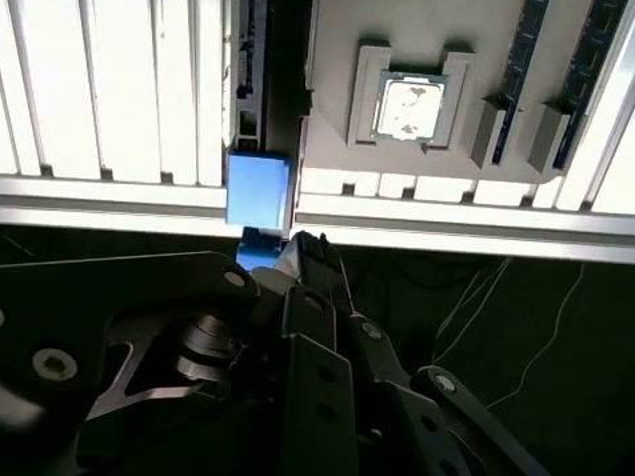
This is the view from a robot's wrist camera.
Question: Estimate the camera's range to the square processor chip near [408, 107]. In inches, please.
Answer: about 11.7 in

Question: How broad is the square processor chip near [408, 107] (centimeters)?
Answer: about 3.6 cm

